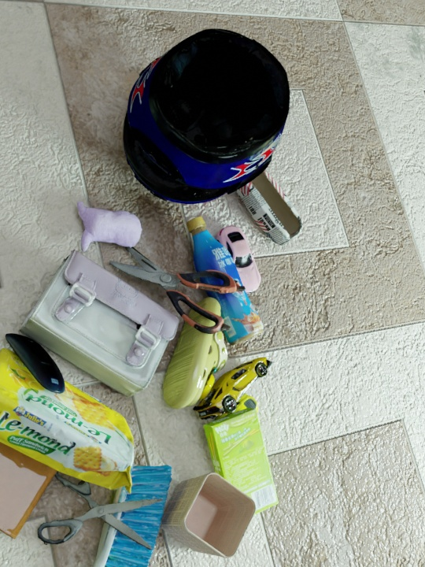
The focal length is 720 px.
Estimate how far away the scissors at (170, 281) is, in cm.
113.3
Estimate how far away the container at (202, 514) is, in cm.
103.6
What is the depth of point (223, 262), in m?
1.161
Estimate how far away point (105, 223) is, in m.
1.133
